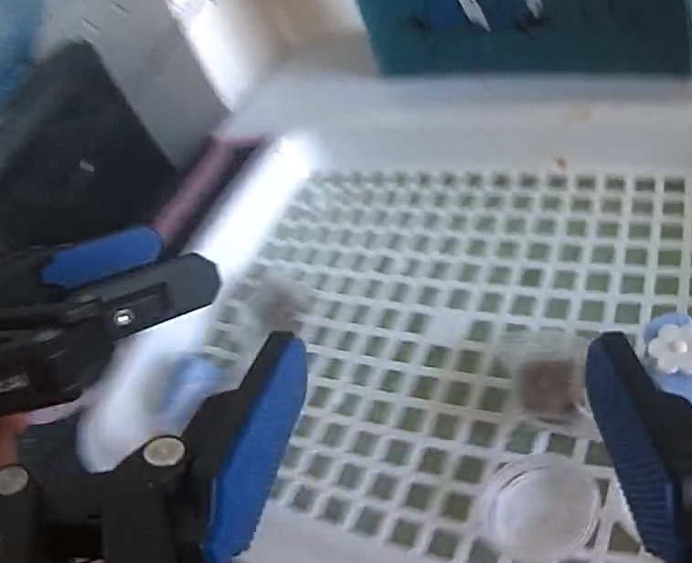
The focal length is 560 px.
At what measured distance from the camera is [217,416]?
0.310 ft

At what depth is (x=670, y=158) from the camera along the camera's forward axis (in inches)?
9.60

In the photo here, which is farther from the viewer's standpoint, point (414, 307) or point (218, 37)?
point (218, 37)

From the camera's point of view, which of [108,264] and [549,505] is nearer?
[549,505]

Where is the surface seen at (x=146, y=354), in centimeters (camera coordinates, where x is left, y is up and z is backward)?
(10.8, -4.2, -29.0)

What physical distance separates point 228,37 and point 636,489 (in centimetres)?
54.6

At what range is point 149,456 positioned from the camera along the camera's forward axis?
83 millimetres

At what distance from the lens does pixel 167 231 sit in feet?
1.371

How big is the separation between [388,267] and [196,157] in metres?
0.257

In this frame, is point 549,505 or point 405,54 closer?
point 549,505

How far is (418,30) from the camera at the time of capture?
402 mm

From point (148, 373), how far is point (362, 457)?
131 millimetres

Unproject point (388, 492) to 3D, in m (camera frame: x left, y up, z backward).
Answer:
(-0.014, -0.083, -0.211)

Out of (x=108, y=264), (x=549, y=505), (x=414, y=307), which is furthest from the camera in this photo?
(x=414, y=307)

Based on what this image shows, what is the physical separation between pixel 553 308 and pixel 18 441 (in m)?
0.355

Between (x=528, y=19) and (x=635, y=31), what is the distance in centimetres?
7.9

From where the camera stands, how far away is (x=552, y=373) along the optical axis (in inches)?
8.38

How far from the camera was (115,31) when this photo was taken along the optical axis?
516 millimetres

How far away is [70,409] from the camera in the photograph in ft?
1.100

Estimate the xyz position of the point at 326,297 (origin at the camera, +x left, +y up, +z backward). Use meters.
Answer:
(0.010, -0.008, -0.293)

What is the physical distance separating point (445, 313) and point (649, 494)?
0.599ft

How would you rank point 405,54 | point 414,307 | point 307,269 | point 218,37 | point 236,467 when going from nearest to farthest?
point 236,467
point 414,307
point 307,269
point 405,54
point 218,37

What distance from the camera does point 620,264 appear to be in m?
0.229
